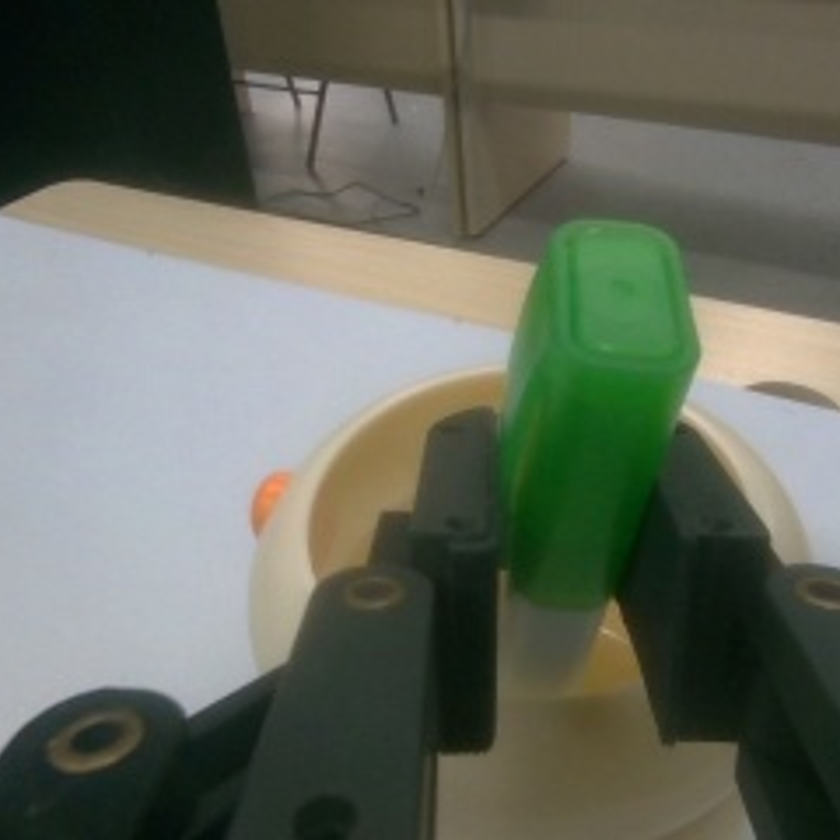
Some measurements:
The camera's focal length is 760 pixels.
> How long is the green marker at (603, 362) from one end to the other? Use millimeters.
57 mm
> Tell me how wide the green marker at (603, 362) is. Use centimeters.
2 cm
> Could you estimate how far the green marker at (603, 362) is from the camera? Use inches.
3 in
